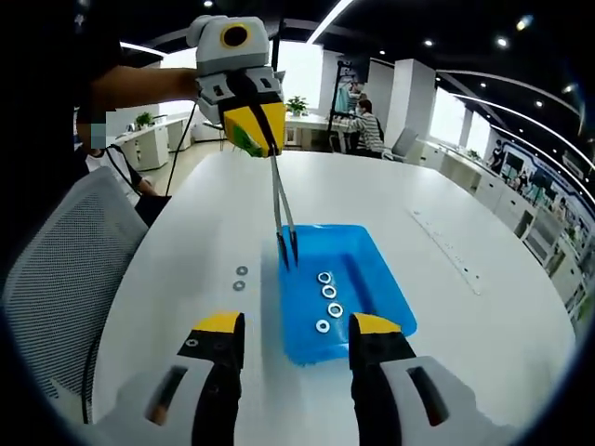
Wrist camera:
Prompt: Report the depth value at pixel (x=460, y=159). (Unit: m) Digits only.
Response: 2.264

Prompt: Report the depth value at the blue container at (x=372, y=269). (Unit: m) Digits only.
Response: 0.234

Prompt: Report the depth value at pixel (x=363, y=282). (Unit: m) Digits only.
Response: 0.245

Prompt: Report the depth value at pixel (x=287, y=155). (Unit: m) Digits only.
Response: 0.711

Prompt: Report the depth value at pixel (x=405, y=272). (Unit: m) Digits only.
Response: 0.272

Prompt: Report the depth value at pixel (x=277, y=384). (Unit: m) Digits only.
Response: 0.140

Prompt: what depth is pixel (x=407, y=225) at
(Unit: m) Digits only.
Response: 0.386

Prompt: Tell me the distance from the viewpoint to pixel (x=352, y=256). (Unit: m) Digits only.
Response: 0.282

